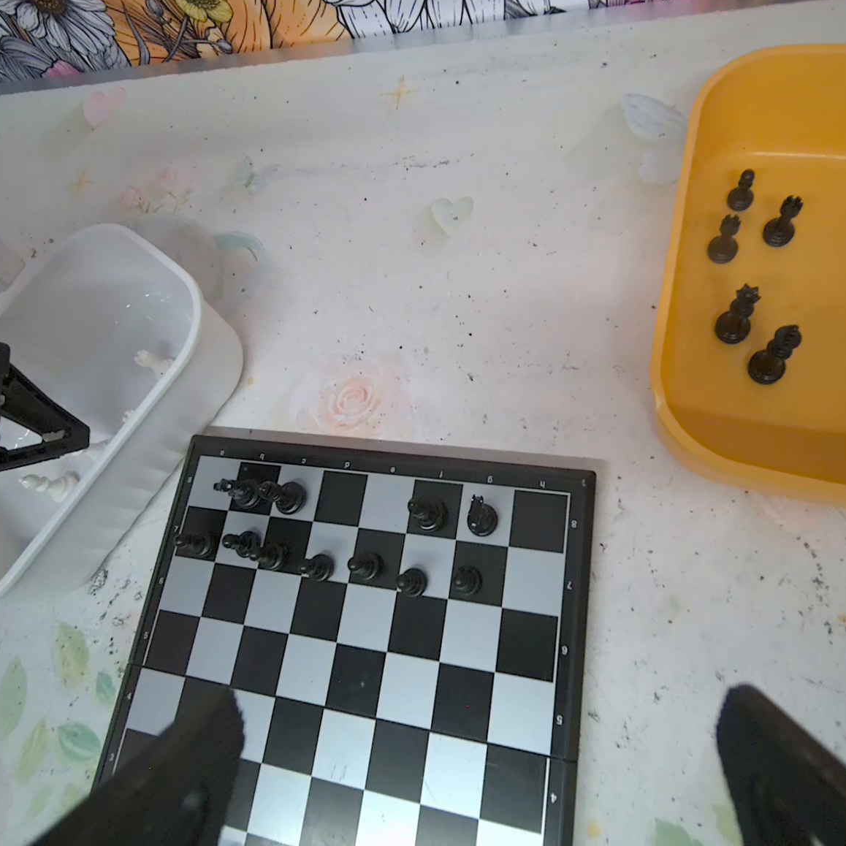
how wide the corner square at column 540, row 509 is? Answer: The corner square at column 540, row 509 is roughly 32 mm across.
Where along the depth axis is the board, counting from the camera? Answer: The camera is separated from the board by 273 mm.
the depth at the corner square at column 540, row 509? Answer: The camera sees the corner square at column 540, row 509 at a depth of 289 mm.
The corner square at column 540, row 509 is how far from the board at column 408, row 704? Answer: distance from the board at column 408, row 704 to the corner square at column 540, row 509 is roughly 125 mm
